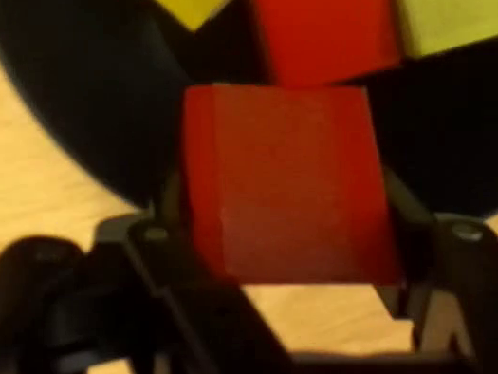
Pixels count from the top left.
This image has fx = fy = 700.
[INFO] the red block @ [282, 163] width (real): 4.2 centimeters.
